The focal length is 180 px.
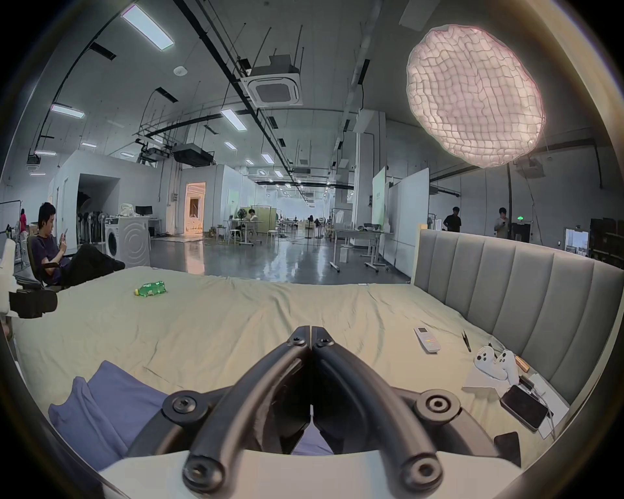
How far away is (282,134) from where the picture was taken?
6619 mm

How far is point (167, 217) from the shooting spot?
5.681 meters

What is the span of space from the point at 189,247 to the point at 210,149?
4.385m

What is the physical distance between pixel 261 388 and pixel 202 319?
25.02 inches

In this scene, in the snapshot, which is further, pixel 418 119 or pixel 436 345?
pixel 418 119

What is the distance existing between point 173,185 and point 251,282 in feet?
24.945

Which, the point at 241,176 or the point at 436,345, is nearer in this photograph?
the point at 436,345

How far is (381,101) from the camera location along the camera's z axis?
4.299 meters

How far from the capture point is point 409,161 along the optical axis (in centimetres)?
625.3

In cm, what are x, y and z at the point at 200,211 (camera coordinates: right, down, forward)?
(-458.1, -154.8, 654.8)

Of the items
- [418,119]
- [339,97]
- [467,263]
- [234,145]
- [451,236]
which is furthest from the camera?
[234,145]

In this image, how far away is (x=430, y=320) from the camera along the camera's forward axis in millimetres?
600

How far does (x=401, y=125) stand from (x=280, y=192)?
545.2cm

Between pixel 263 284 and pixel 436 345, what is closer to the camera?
pixel 436 345

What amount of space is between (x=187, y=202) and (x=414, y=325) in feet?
27.078

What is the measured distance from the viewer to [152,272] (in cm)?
91.3

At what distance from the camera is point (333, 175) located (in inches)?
286.79

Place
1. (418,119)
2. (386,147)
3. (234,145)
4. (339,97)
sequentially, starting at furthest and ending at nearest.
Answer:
(234,145), (386,147), (339,97), (418,119)

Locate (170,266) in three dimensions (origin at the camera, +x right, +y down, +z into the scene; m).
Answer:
(-2.650, 0.305, 2.783)

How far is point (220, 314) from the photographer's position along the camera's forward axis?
0.595m

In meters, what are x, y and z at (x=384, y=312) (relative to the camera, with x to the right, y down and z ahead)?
(0.297, 0.258, 0.698)

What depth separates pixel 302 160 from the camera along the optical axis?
293.88 inches

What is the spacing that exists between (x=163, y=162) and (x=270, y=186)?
4719 mm
